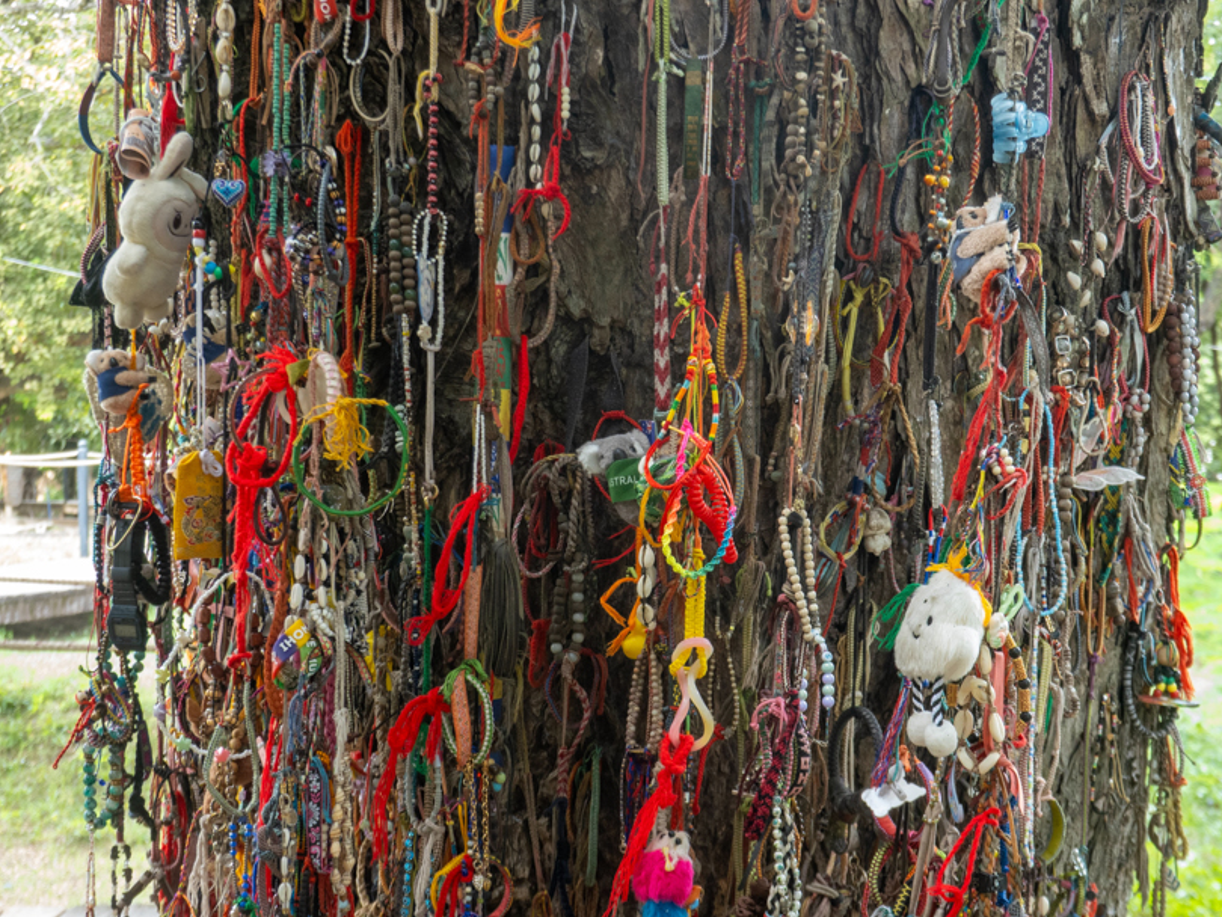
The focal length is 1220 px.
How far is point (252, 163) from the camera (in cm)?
82.0
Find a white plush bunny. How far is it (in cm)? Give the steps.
Position in the image: (154, 237)
Endpoints: (125, 328), (184, 133)
Size in pixels = sqrt((184 - 125)^2 + (328 - 133)^2) = 204 px
Physical size ≈ 13.5 cm
Depth = focal length * physical size / size in pixels = 1220 * 13.5 / 204 = 80.7 cm
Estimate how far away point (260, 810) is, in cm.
80.0
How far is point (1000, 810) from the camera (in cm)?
85.9
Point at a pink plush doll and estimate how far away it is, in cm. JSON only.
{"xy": [669, 905], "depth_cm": 75.1}
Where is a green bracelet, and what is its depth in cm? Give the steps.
Position in the image: (365, 507)
Endpoints: (297, 487), (409, 454)
Size in pixels = sqrt((409 - 297)^2 + (487 - 454)^2) = 117 px
Physical size ≈ 6.9 cm
Depth = focal length * physical size / size in pixels = 1220 * 6.9 / 117 = 71.9 cm
